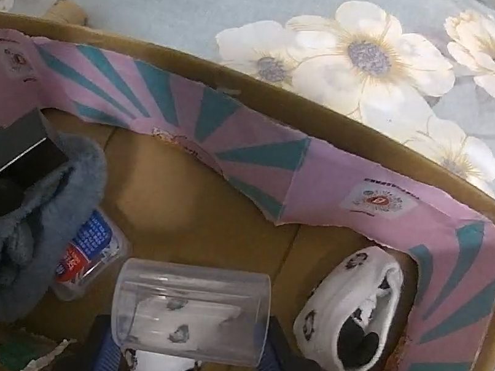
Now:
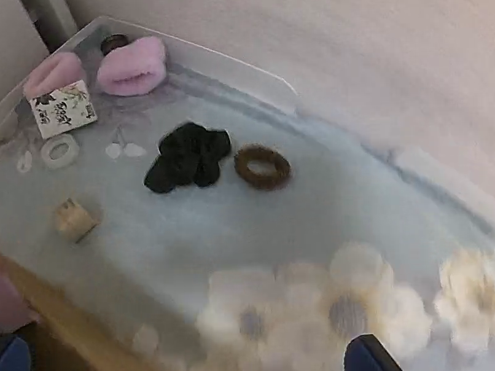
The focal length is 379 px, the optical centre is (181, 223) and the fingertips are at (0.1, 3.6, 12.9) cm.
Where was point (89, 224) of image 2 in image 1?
[82, 17]
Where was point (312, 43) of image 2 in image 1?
out of view
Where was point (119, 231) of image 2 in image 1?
[114, 19]
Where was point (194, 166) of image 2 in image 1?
out of view
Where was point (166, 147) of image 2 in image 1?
out of view
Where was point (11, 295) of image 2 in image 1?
[6, 76]
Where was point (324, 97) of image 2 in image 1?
out of view
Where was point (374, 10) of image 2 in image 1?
out of view
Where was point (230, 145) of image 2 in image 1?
out of view
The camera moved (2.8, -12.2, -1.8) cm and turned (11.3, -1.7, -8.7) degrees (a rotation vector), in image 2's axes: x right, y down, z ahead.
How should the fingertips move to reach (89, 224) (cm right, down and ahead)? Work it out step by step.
Same point in image 1: (82, 17)
Lens distortion: too large to triangulate
Depth ≈ 32.2 cm
Right of the camera ≈ -8.0 cm
Down from the camera ≈ 0.1 cm
From the fingertips = (right, down, depth) − fingertips = (-8.0, 0.1, 32.2) − (0.1, 3.6, 12.9) = (-8.1, -3.5, 19.3) cm
Between the fingers? no
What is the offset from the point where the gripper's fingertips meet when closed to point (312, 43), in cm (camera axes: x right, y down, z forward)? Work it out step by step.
Same point in image 1: out of view, so can't triangulate
Depth ≈ 27.0 cm
Right of the camera ≈ 10.6 cm
Down from the camera ≈ -14.6 cm
From the fingertips = (right, down, depth) − fingertips = (10.6, -14.6, 27.0) − (0.1, 3.6, 12.9) = (10.5, -18.2, 14.1) cm
Between the fingers? no
